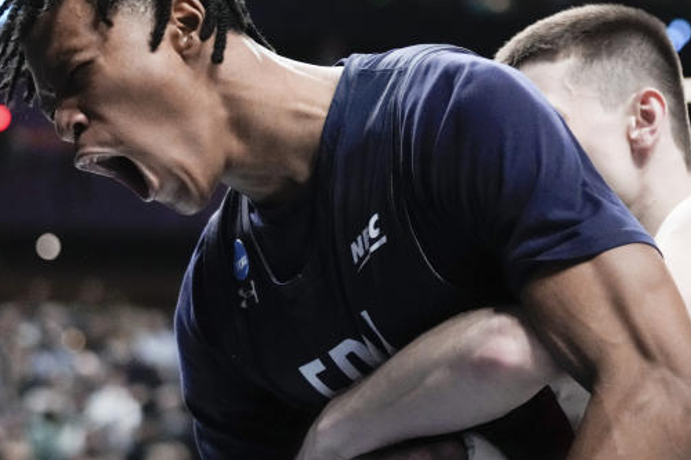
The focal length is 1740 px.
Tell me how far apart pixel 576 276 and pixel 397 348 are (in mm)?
419

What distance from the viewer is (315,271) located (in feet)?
8.81

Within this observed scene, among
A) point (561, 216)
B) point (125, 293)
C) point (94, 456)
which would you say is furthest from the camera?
point (125, 293)

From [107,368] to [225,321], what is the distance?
48.4 ft

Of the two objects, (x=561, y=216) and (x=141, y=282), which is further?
(x=141, y=282)

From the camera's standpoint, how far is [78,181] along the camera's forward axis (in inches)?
945

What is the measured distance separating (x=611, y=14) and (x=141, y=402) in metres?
14.0

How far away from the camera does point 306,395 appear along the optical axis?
2.87 m

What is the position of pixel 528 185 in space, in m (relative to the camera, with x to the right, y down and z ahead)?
(0.25, -0.06, 2.37)

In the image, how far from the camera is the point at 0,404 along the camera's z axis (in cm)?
1610

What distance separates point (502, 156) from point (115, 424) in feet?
45.4

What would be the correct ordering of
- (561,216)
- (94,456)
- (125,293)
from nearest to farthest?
(561,216), (94,456), (125,293)

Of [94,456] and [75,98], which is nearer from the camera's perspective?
[75,98]

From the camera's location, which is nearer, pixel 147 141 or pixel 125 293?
pixel 147 141

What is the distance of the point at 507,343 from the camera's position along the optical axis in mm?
2428

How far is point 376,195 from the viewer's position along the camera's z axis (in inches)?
101

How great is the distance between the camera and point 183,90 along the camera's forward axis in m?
2.63

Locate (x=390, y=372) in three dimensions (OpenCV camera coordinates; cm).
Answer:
(7, 21, 259)

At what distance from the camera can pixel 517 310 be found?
2.47 metres

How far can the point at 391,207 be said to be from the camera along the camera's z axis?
2.55 meters

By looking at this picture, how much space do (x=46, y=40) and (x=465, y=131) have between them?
2.22 ft

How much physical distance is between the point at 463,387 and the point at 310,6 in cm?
2377

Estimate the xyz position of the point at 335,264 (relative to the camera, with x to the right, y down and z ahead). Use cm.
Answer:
(-2, 5, 266)
